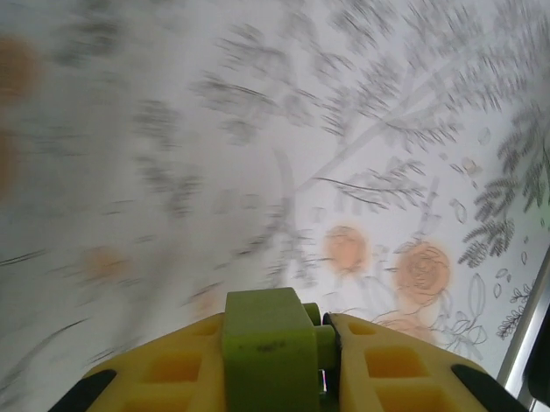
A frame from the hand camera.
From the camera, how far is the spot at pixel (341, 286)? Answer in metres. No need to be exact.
0.15 m, roughly.
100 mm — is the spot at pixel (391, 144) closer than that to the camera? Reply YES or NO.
NO.
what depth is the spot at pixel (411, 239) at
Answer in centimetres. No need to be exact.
Approximately 16 cm.
